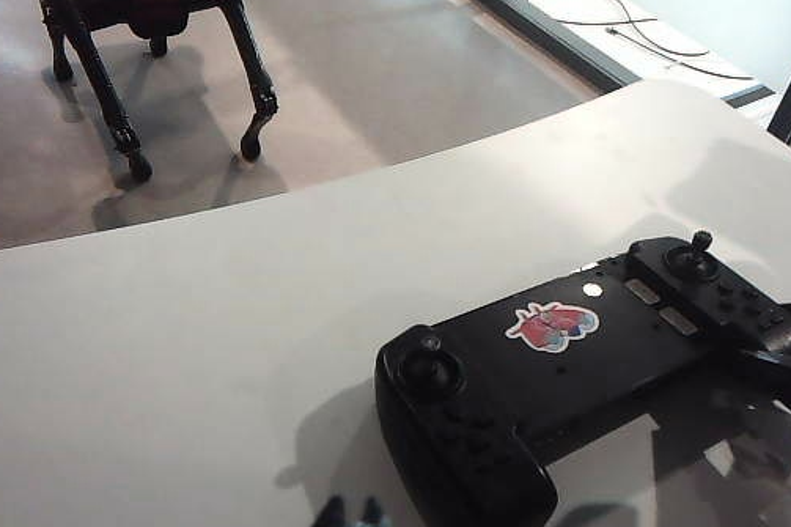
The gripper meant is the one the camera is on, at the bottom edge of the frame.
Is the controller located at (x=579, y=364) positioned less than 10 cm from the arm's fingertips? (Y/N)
N

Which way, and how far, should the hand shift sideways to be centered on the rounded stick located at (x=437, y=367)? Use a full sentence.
With respect to the gripper tips, the lateral displacement of the rounded stick located at (x=437, y=367) is 1.6 cm to the right.

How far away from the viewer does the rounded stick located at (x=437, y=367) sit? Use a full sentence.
Along the camera's viewing axis, the rounded stick located at (x=437, y=367) is 33.5 cm out.

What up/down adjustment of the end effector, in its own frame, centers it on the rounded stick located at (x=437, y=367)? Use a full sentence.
The up/down offset of the rounded stick located at (x=437, y=367) from the tool axis, in the tool frame, is 13.5 cm down.

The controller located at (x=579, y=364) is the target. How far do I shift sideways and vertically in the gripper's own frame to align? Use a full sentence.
Aligning the claw with the controller located at (x=579, y=364) in the tool frame takes 8.8 cm to the right and 15.1 cm down.

